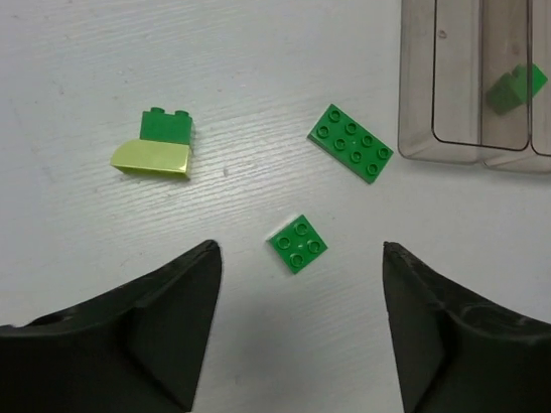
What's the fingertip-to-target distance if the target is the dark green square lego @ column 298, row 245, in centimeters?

I estimate 13.6 centimeters.

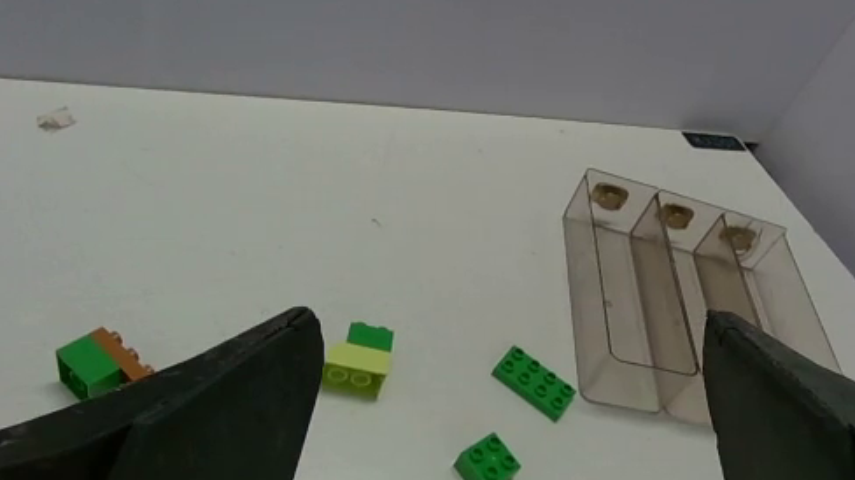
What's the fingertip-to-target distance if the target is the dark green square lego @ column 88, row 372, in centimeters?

I estimate 35.9 centimeters.

